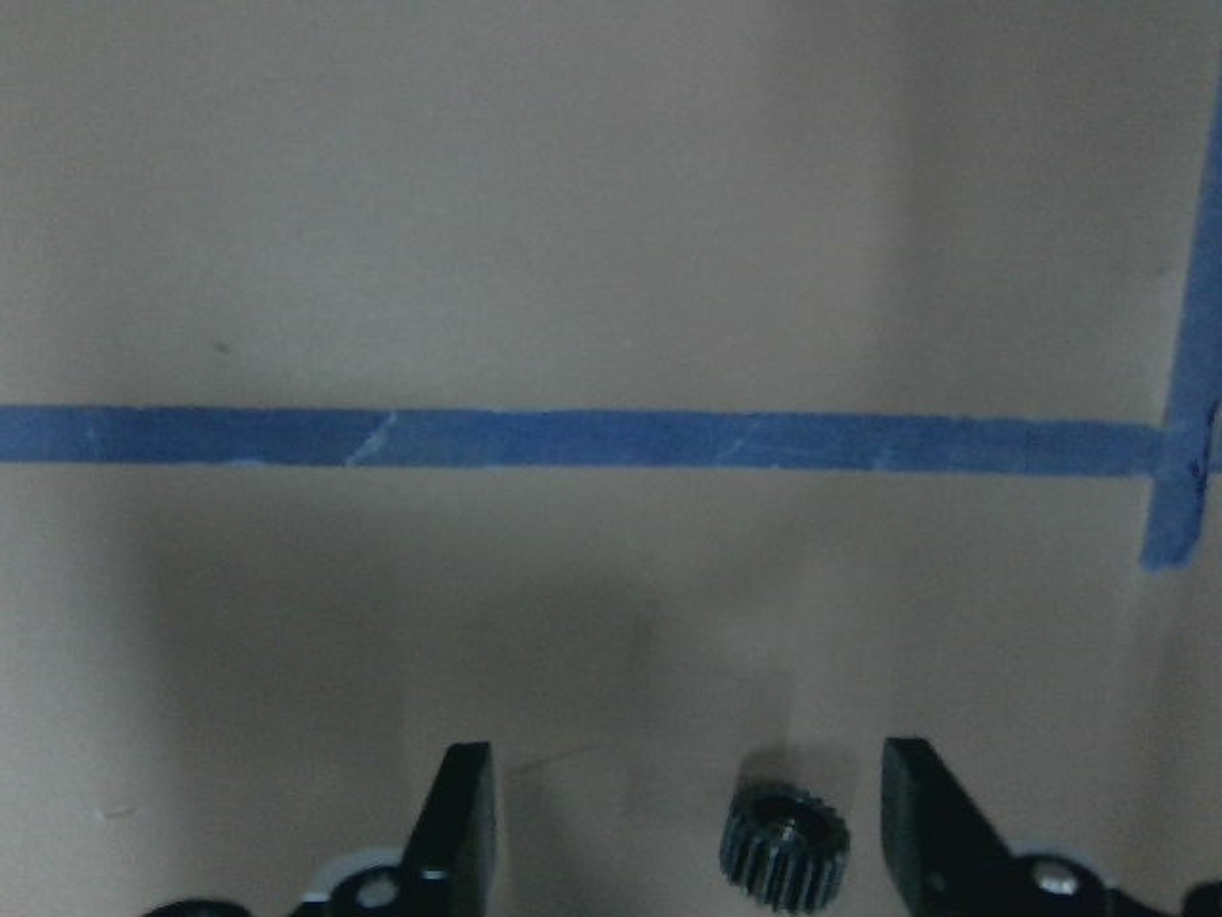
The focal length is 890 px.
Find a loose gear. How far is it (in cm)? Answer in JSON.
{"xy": [781, 851], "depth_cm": 15.4}
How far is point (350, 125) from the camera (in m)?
0.139
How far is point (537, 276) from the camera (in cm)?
14.4
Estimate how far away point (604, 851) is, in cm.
17.0
